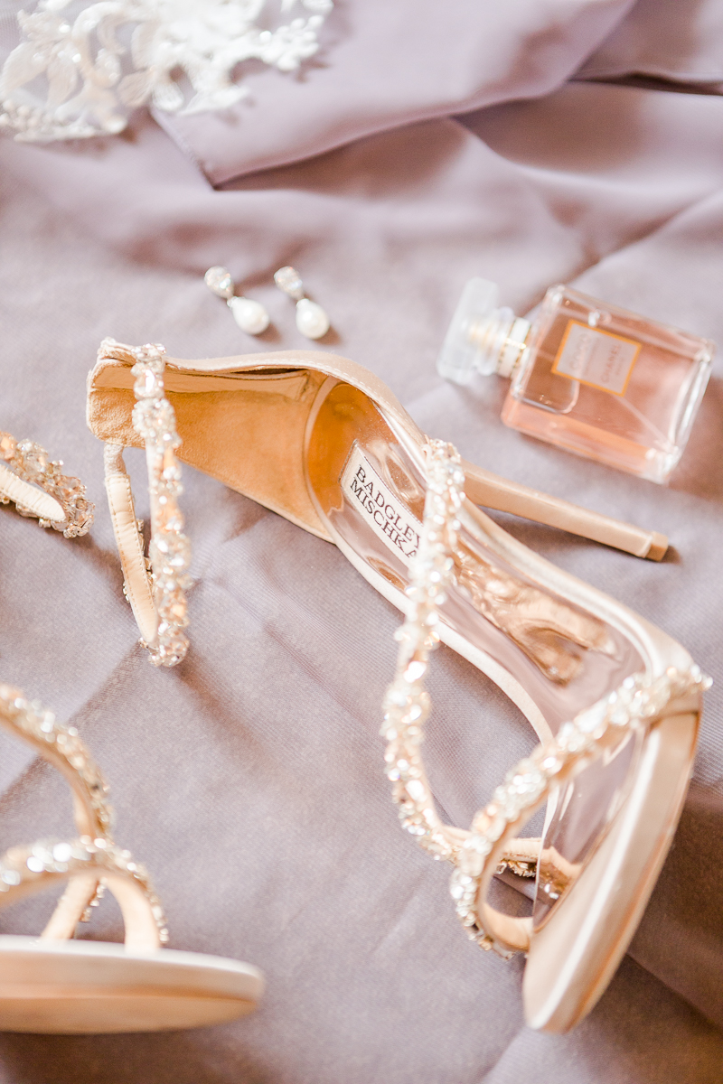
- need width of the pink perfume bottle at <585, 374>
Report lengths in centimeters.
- about 5.0 cm
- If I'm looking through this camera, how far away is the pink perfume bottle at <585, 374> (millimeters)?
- about 305 mm
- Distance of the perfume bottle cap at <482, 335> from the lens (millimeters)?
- about 312 mm
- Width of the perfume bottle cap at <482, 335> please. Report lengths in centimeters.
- about 3.4 cm
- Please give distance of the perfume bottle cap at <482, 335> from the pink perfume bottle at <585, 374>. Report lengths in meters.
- about 0.037 m
